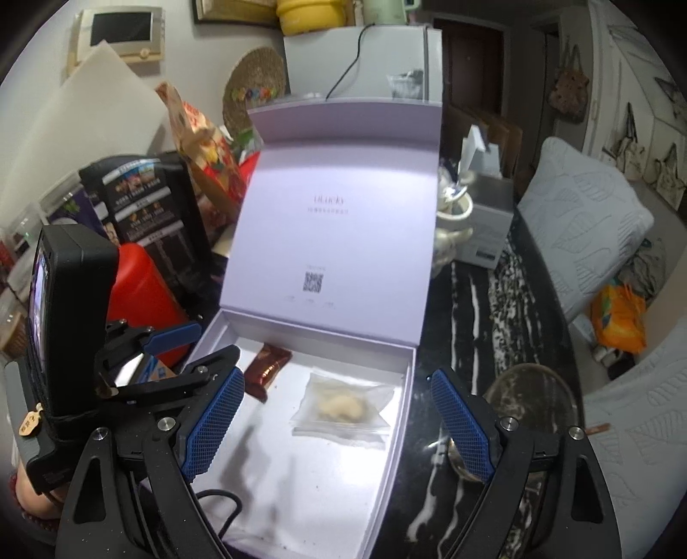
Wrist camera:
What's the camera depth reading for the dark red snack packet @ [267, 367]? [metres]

0.283 metres

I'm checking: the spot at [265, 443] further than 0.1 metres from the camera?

yes

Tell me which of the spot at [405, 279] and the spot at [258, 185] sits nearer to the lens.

the spot at [405, 279]

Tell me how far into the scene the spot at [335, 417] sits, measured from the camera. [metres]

0.245 metres

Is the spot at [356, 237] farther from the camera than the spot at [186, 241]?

no

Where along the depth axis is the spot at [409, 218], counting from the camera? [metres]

0.246 metres

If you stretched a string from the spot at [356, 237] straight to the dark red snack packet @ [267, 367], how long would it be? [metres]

0.171 metres

